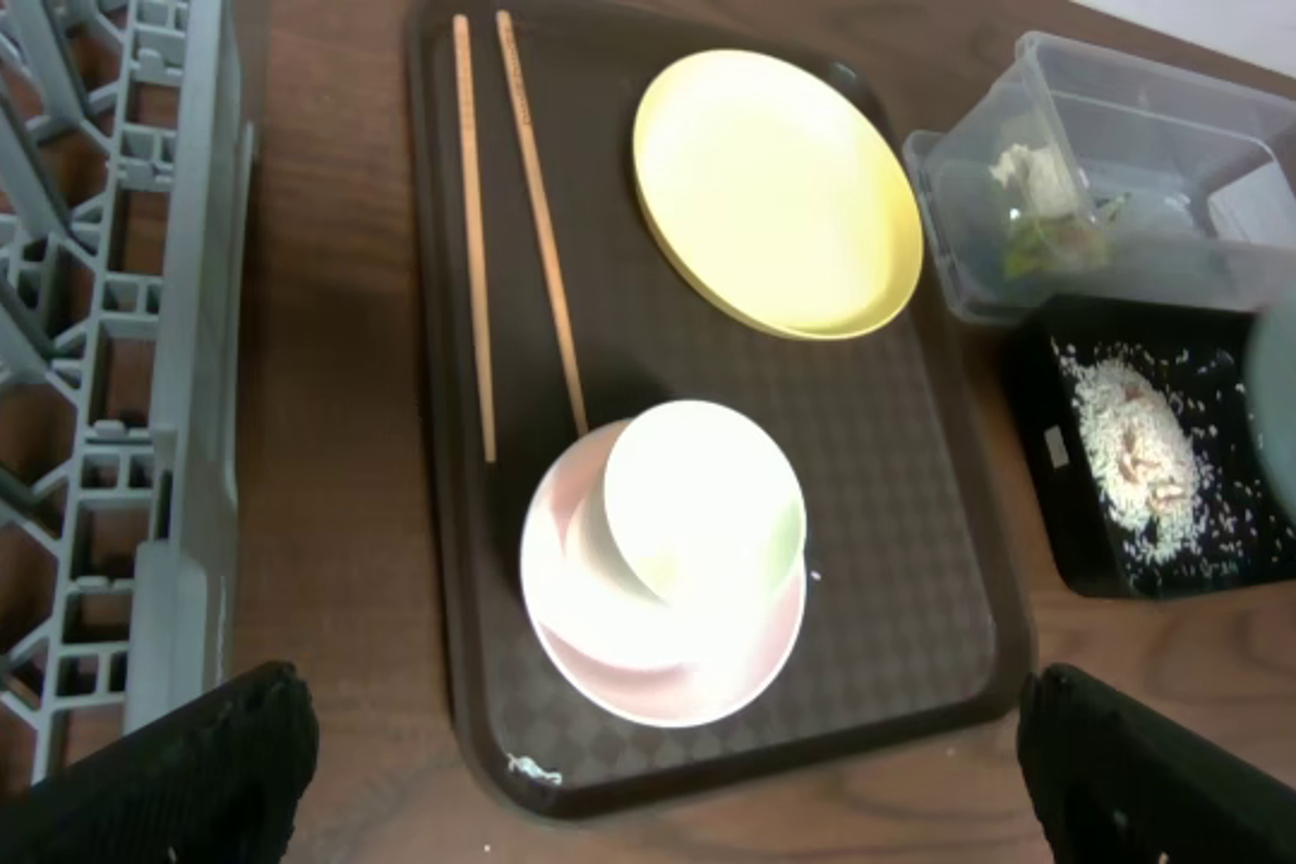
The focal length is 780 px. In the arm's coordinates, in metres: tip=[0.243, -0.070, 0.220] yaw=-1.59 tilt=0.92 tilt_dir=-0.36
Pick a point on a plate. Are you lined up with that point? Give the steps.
Plate: pixel (776, 188)
Going straight down, the gripper lands at: (408, 736)
Error right in the image: about 0.166 m
Error up in the image: about 0.298 m
Image right, in the arm's axes = (cos(yaw), sin(yaw)) = (cos(-1.59), sin(-1.59)) = (-0.019, -1.000)
Image up, in the arm's axes = (-sin(yaw), cos(yaw)) = (1.000, -0.019)
Move = error right * image right + error up * image up = 0.166 * (-0.019, -1.000) + 0.298 * (1.000, -0.019) = (0.295, -0.172) m
Target = tip + move = (0.243, -0.070) + (0.295, -0.172) = (0.538, -0.242) m
Length of the move = sqrt(0.295^2 + (-0.172)^2) = 0.341 m
Lined up (within 0.02 m)? 0.341 >= 0.02, so no
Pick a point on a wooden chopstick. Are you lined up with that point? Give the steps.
Wooden chopstick: pixel (562, 308)
Going straight down, the gripper lands at: (408, 736)
Error right in the image: about 0.045 m
Error up in the image: about 0.190 m
Image right, in the arm's axes = (cos(yaw), sin(yaw)) = (cos(-1.59), sin(-1.59)) = (-0.019, -1.000)
Image up, in the arm's axes = (-sin(yaw), cos(yaw)) = (1.000, -0.019)
Move = error right * image right + error up * image up = 0.045 * (-0.019, -1.000) + 0.190 * (1.000, -0.019) = (0.189, -0.049) m
Target = tip + move = (0.243, -0.070) + (0.189, -0.049) = (0.432, -0.119) m
Length of the move = sqrt(0.189^2 + (-0.049)^2) = 0.195 m
Lined up (within 0.02 m)? 0.195 >= 0.02, so no
